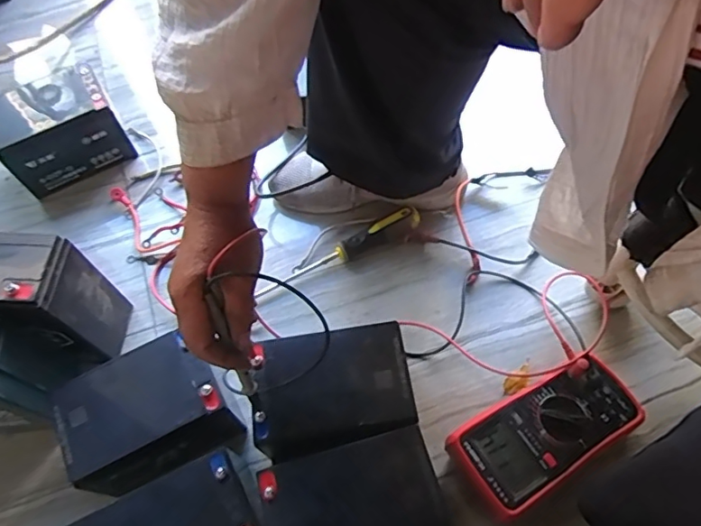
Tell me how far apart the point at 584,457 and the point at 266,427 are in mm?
310

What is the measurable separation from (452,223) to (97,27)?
0.769 metres

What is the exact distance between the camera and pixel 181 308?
0.392 meters

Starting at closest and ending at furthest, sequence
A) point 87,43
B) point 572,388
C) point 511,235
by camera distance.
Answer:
point 572,388
point 511,235
point 87,43

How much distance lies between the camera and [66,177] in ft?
2.474

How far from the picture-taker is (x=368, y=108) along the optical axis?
49.9 cm

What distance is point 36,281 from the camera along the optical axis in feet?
1.603

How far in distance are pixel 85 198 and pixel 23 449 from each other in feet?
1.171

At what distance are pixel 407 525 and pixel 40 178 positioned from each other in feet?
2.157

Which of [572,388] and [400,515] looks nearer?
[400,515]

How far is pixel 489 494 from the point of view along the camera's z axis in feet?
1.612

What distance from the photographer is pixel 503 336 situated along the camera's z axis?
63.2 cm

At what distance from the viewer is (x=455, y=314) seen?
0.638 m

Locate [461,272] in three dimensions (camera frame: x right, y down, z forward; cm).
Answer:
(13.8, 1.3, 66.5)

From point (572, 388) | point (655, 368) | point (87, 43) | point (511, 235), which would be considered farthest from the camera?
point (87, 43)

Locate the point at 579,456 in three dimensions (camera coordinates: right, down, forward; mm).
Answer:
(223, 190, 515)

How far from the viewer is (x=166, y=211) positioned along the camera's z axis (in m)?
0.741

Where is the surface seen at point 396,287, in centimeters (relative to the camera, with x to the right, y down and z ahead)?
(5.8, 3.1, 66.6)

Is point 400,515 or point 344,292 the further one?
point 344,292

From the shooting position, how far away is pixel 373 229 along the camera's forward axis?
2.212ft

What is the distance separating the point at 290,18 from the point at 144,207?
19.24 inches

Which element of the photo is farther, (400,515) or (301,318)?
(301,318)

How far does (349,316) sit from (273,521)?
0.268 m
